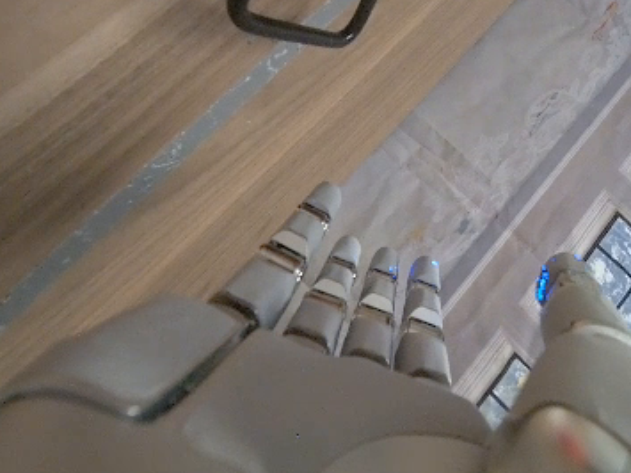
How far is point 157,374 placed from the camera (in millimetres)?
68

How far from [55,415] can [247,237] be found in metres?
0.354

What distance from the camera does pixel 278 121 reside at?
32.0 cm

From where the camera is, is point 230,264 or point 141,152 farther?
point 230,264

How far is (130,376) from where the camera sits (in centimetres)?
6.6

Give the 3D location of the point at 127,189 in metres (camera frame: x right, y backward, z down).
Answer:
(-0.102, -0.249, -0.023)

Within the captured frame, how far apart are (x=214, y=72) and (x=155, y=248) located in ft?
0.413

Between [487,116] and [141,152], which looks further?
[487,116]

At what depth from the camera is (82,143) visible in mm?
210

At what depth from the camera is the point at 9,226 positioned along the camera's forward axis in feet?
0.693

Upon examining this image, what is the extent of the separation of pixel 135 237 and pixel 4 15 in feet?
0.474

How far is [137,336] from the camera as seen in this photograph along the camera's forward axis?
0.240 feet

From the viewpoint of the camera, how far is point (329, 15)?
0.282 m

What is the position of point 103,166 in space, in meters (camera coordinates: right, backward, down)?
(-0.103, -0.228, -0.032)

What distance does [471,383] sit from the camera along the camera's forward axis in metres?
0.427

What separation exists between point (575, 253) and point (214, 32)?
1.510 ft

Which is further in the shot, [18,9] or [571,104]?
[571,104]

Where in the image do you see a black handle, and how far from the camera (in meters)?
[306,2], 0.258 meters
